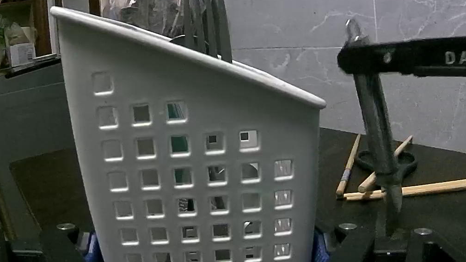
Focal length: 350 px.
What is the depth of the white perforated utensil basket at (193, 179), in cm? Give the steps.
Actual size ~ 6.7 cm
Edge pixels: (78, 158), (318, 154)
Size in pixels = sqrt((318 - 78)**2 + (158 - 154)**2) = 240 px
Distance from the camera = focal length * actual size / size in pixels = 350 * 6.7 / 240 = 9.8 cm
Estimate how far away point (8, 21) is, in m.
1.699
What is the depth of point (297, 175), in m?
0.094
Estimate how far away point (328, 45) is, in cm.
55.1
